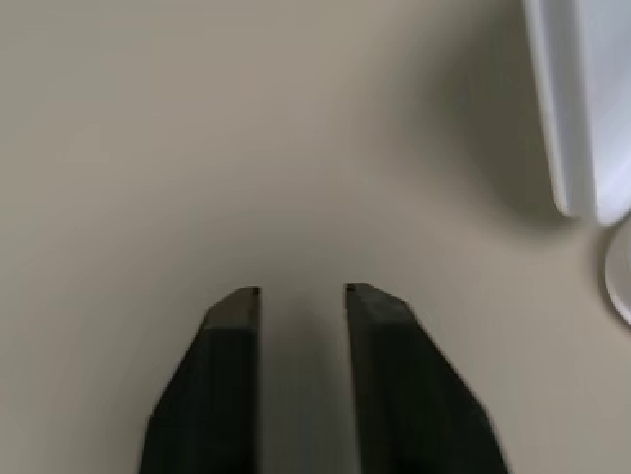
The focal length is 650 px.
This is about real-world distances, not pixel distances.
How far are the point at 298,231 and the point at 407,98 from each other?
4.7 centimetres

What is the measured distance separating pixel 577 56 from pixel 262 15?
10.5 centimetres

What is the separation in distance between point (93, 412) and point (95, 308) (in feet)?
0.09

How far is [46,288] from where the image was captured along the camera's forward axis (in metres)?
0.16

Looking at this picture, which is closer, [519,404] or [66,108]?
[519,404]

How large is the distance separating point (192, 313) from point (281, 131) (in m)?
0.06

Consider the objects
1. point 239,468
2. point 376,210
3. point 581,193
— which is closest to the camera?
point 239,468

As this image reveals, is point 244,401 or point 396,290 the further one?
point 396,290

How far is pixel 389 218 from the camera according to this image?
0.16 meters

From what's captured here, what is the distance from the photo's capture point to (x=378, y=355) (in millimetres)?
95

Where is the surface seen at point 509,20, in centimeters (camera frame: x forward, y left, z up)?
(18.3, -5.2, 5.8)

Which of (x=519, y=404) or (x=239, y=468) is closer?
(x=239, y=468)

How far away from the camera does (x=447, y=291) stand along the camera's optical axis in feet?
0.51

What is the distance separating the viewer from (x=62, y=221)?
170 millimetres

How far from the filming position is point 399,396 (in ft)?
0.29

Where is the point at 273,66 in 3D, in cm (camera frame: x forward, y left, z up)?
(18.3, 1.2, 4.7)

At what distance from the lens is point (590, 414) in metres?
0.14

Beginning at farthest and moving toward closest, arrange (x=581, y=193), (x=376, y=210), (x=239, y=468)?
(x=376, y=210), (x=581, y=193), (x=239, y=468)

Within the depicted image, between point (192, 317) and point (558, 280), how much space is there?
88 mm

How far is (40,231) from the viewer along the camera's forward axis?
16.9 centimetres

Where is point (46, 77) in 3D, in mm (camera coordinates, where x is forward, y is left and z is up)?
(188, 80, 47)

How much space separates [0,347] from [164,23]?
0.10m

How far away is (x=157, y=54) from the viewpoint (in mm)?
188
